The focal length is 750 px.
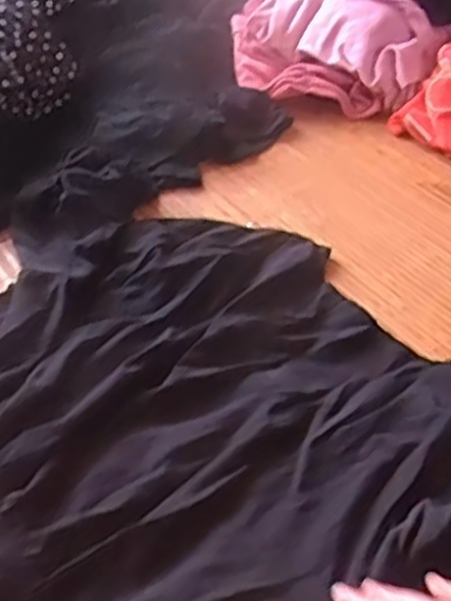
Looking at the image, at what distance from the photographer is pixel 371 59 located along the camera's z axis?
0.942 meters

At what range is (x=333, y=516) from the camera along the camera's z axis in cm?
51.0

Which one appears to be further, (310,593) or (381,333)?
(381,333)

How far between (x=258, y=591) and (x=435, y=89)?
0.652 meters

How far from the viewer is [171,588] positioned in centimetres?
46.0

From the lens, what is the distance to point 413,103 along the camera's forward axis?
3.022ft

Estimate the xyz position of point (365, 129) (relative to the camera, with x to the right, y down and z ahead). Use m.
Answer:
(0.170, -0.206, 0.943)

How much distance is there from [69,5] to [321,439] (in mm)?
663

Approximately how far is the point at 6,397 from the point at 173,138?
413 millimetres

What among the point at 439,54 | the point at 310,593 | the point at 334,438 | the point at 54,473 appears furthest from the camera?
the point at 439,54

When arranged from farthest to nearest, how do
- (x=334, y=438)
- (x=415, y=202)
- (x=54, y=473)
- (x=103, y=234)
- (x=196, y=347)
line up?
1. (x=415, y=202)
2. (x=103, y=234)
3. (x=196, y=347)
4. (x=334, y=438)
5. (x=54, y=473)

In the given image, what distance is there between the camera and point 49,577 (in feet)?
1.536

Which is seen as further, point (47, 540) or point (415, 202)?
point (415, 202)

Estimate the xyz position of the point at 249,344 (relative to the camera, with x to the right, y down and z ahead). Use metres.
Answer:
(0.021, 0.039, 0.648)

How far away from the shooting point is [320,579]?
473 millimetres

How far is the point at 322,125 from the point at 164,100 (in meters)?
0.197

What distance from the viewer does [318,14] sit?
38.87 inches

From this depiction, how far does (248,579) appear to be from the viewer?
468mm

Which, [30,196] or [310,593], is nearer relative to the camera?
[310,593]

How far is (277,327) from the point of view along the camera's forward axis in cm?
65.5

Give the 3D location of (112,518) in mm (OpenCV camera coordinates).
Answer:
(-78, 151, 503)

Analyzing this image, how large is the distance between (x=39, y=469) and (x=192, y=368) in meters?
0.159

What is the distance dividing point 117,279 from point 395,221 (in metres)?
0.306
